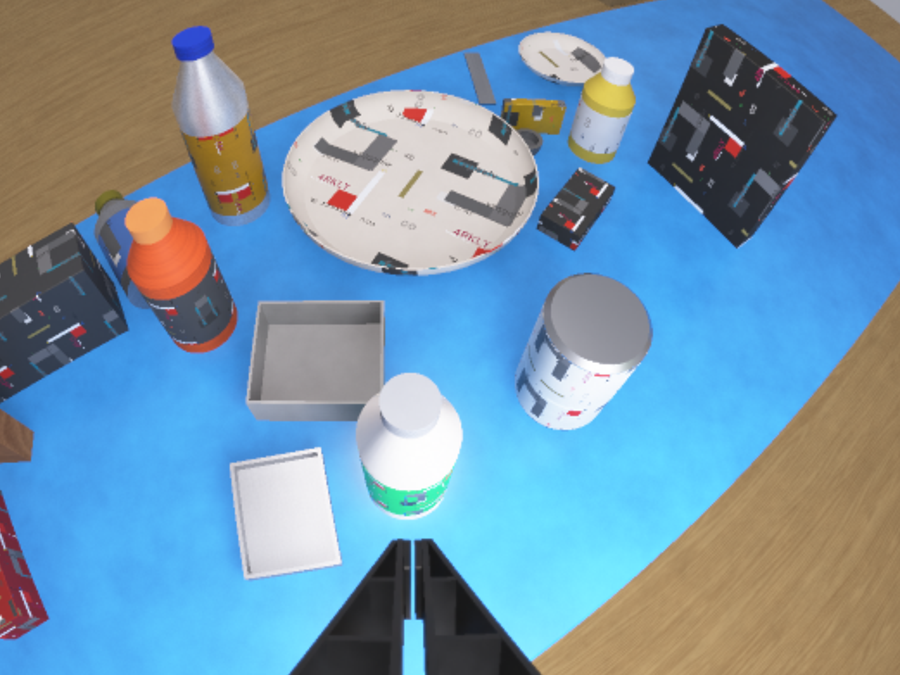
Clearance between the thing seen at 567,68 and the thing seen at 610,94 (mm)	66 millimetres
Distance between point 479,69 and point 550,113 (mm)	131 millimetres
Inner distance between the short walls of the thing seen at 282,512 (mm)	79 millimetres
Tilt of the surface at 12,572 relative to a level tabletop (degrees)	89°
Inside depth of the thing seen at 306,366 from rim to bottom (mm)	33 millimetres
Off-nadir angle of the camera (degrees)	29°
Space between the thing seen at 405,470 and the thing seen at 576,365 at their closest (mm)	74 millimetres
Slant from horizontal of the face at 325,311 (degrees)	89°
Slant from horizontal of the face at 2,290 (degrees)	0°
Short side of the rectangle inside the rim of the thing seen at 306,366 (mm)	81 millimetres
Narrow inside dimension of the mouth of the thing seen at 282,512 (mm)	62 millimetres
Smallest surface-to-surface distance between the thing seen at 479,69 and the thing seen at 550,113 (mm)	38 millimetres
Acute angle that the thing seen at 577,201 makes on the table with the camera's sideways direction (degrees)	56°
